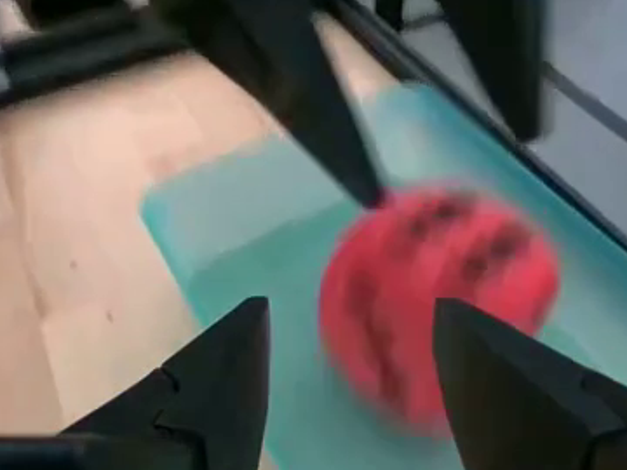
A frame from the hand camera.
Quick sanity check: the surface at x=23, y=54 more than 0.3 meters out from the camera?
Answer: Yep
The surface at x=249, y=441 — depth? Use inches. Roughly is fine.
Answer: Its depth is about 3 inches.
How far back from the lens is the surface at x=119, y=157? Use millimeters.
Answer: It's roughly 403 millimeters from the lens.
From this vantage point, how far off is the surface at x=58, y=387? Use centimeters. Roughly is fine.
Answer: Roughly 29 centimeters.
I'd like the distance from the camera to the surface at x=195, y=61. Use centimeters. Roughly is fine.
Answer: The depth is 47 centimeters.
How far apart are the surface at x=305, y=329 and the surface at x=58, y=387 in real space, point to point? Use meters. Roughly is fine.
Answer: Around 0.13 meters, point to point.
